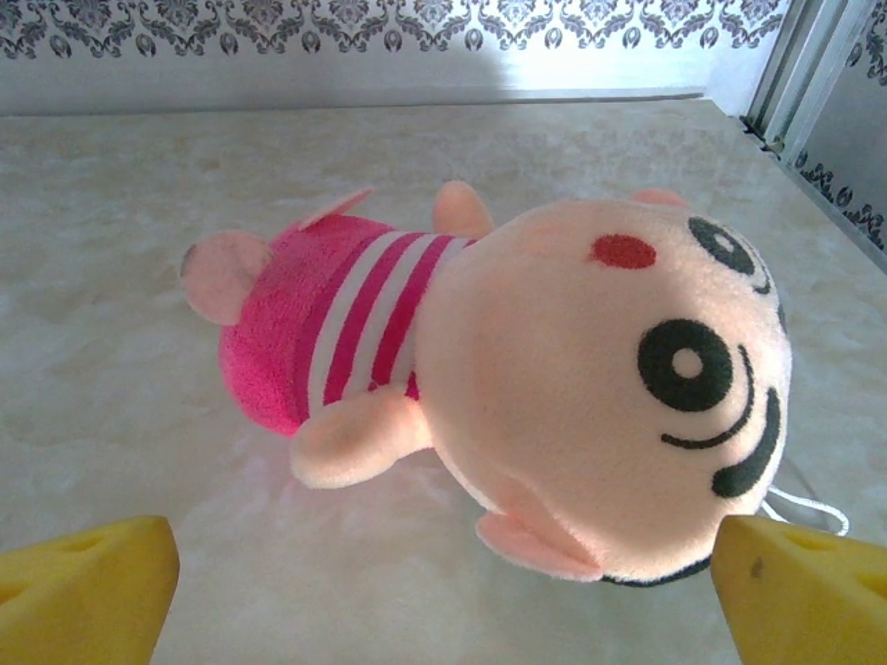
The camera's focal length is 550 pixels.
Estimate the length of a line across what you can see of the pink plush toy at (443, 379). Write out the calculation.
Real size ≈ 15.7 cm
Opposite edges: (224, 372), (788, 392)
Apparent size = sqrt((788 - 224)^2 + (392 - 372)^2) = 564 px
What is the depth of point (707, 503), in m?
0.12
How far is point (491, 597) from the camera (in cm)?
16.6
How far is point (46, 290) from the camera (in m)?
0.27
